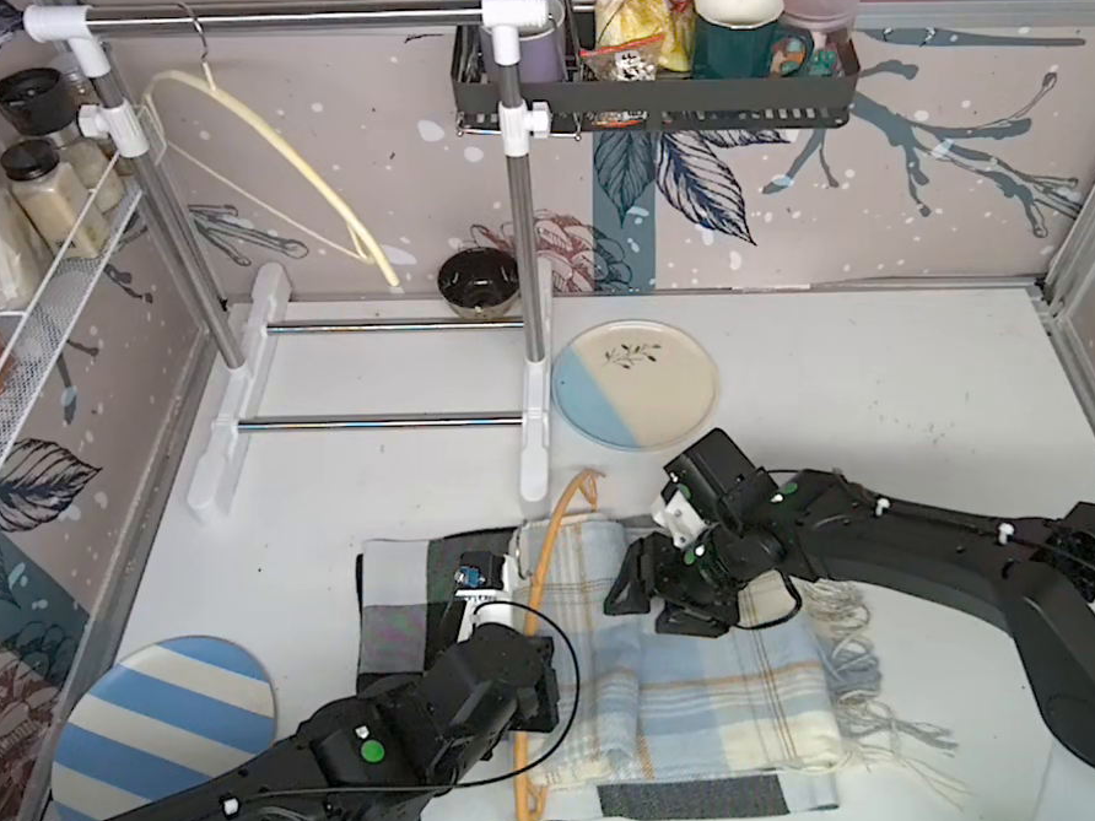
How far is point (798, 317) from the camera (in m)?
1.22
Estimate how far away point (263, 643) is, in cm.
92.5
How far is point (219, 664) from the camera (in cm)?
90.6
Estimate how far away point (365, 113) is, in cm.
108.1
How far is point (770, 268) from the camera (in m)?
1.26
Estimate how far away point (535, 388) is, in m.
1.08
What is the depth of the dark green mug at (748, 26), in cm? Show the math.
Physical span: about 10.9 cm
Opposite edges: (691, 26), (804, 26)
Span in the image = 804 - 691 = 113 px
Focal length: about 890 px
Distance from the camera = focal length * physical span / span in the image = 890 * 10.9 / 113 = 85.8 cm
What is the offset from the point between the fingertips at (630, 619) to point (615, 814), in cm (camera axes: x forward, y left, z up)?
-8.9, 1.7, -14.9
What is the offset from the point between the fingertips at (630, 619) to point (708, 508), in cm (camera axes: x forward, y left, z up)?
-12.0, -6.2, 12.8
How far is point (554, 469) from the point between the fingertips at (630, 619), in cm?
22.0
